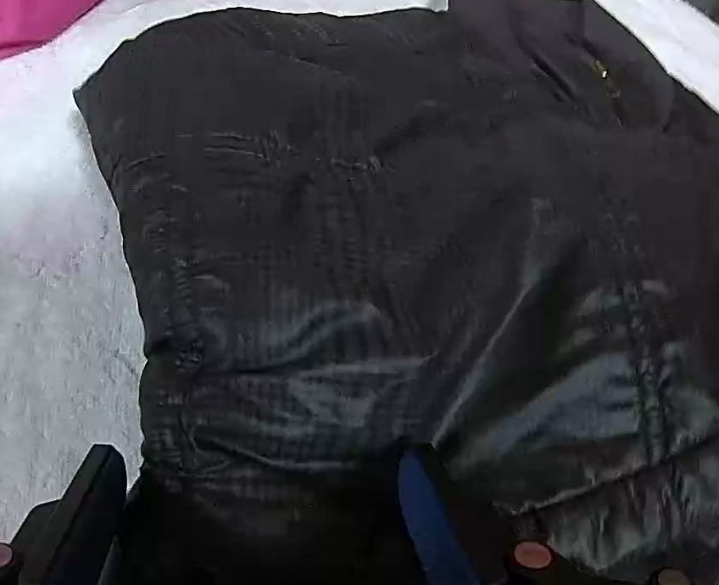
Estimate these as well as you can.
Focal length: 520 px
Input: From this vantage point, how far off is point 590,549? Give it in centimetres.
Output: About 14 centimetres.
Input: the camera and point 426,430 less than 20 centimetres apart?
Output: Yes.
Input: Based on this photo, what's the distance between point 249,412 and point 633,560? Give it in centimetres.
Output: About 14 centimetres.
